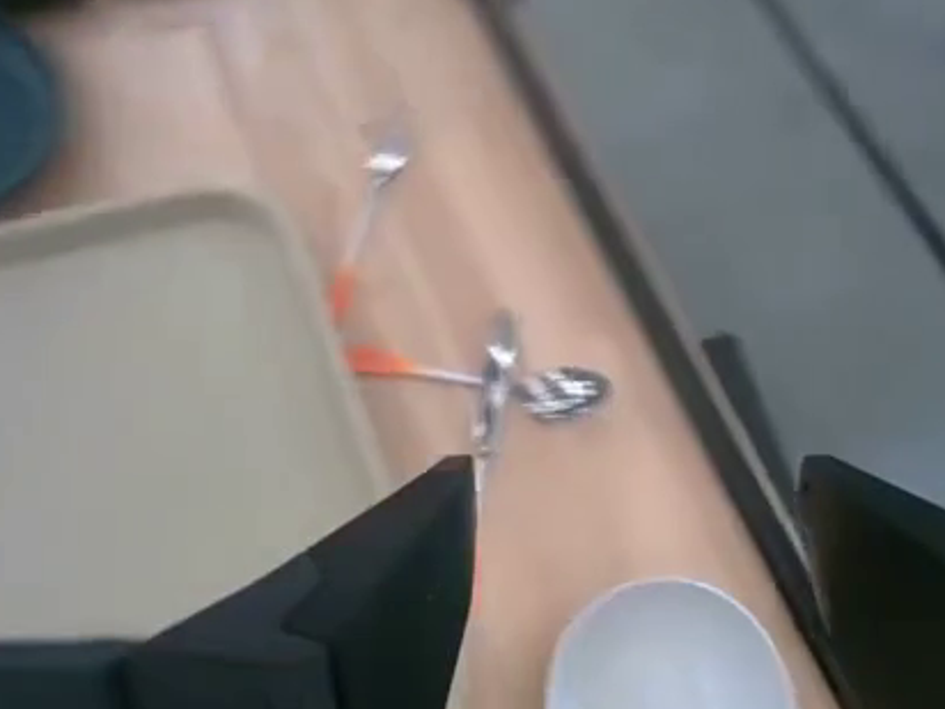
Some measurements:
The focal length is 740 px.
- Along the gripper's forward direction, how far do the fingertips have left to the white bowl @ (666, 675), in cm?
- about 29.3 centimeters
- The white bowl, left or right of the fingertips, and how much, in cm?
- right: 6.3 centimeters
